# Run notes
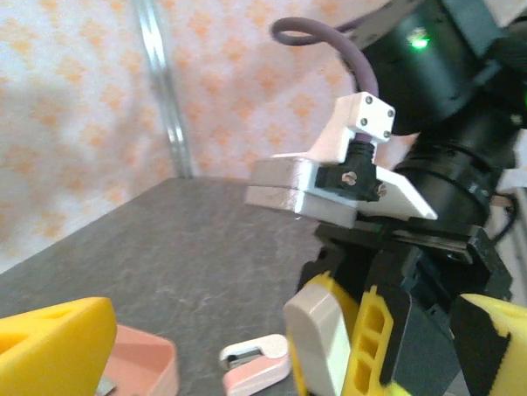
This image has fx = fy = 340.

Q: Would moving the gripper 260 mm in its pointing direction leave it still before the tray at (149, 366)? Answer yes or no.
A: no
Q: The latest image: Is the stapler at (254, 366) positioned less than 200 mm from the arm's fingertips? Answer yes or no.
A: no
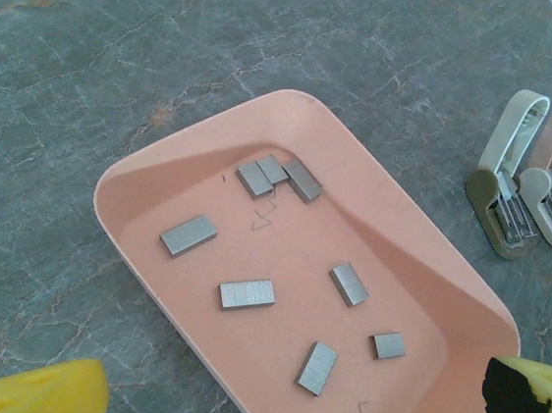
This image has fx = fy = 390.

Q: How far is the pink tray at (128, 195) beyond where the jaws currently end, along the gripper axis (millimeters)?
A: around 91 mm
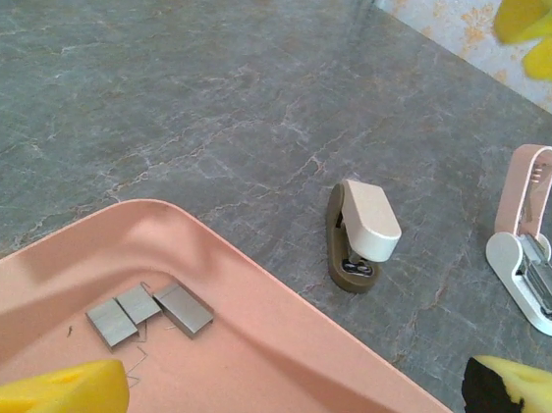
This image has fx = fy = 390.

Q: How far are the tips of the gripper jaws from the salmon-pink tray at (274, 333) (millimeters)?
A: around 66 mm
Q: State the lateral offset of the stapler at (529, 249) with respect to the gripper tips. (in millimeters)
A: right: 147 mm
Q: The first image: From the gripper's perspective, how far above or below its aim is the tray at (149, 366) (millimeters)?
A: down: 235 mm
